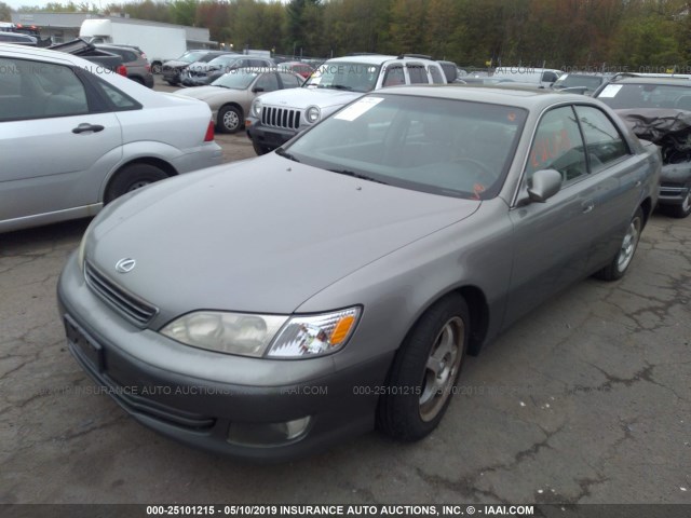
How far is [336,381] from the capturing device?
2014 mm

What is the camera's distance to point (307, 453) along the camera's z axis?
207 centimetres

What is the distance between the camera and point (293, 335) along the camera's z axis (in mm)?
1984

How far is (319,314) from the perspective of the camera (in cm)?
201

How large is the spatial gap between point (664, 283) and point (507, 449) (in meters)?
3.11

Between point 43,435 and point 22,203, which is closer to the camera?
point 43,435

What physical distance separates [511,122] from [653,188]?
2332mm

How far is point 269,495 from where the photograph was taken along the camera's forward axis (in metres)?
2.25

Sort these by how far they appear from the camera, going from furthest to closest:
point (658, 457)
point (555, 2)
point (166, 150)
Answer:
point (555, 2), point (166, 150), point (658, 457)

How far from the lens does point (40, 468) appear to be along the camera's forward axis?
231 cm

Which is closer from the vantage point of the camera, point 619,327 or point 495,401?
point 495,401

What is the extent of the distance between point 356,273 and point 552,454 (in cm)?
139

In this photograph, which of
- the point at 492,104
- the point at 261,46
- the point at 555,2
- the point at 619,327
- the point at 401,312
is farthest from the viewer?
the point at 261,46

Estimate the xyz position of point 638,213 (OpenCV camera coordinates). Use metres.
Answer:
(2.52, -0.39, 4.63)

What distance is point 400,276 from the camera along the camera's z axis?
7.27 feet

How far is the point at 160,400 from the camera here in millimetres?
2045

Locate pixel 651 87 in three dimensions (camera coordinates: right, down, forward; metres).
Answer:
(4.49, -2.51, 7.90)

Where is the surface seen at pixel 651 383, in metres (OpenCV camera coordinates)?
(1.87, 0.76, 3.29)

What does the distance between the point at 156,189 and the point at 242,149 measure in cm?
717

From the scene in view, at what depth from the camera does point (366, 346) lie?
6.83 ft

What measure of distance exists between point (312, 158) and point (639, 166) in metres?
2.70

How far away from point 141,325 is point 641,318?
144 inches

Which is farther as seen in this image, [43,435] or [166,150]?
[166,150]
